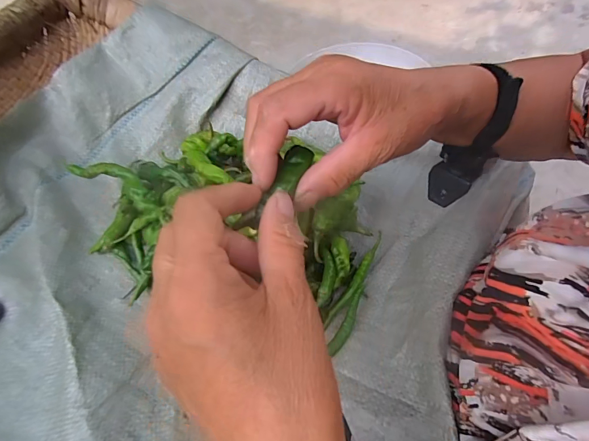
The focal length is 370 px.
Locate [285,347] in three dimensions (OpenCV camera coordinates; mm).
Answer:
(-3, 47, 134)

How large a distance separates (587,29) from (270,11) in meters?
1.343

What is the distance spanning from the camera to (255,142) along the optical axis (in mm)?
190

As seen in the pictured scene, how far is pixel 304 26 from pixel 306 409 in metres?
1.790

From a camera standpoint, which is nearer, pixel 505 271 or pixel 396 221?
pixel 505 271

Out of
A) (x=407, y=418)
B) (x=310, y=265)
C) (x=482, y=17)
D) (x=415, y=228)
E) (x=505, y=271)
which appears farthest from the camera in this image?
(x=482, y=17)

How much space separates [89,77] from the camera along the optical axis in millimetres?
445

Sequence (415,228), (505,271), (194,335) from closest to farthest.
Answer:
(194,335)
(505,271)
(415,228)

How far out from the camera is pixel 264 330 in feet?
0.443

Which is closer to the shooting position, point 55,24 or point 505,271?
point 505,271

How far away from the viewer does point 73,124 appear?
44.3cm

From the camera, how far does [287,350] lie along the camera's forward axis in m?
0.134

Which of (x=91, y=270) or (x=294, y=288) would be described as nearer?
(x=294, y=288)

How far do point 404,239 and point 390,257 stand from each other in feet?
0.095

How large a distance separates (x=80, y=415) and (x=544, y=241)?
0.374m

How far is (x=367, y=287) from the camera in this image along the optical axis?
15.40 inches

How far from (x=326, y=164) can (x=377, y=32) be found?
1.635 meters

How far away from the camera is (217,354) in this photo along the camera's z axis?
12.8cm

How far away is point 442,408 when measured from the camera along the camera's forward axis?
287 millimetres

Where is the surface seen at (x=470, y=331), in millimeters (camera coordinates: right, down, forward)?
(143, 91, 296)

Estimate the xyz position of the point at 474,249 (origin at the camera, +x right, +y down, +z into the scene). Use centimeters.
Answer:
(18.8, 3.1, 38.2)

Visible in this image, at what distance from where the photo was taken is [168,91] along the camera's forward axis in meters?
0.470

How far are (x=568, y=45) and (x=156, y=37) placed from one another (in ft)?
5.581
